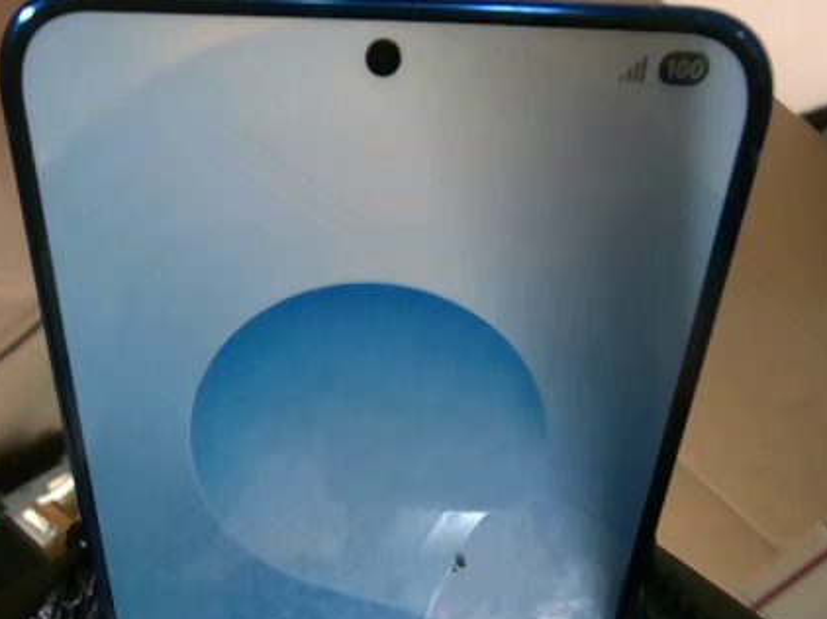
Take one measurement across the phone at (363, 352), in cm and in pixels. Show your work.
Real span ≈ 7.7 cm
Edge pixels: (53, 352), (702, 352)
Span in the image = 702 - 53 = 649 px
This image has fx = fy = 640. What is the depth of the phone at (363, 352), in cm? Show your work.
Distance = focal length · real span / span in the image = 640 · 7.7 / 649 = 7.6 cm
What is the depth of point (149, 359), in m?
0.076
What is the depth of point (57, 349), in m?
0.076
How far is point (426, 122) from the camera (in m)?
0.066
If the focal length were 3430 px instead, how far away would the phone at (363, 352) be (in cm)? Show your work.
Distance = focal length · real span / span in the image = 3430 · 7.7 / 649 = 40.7 cm
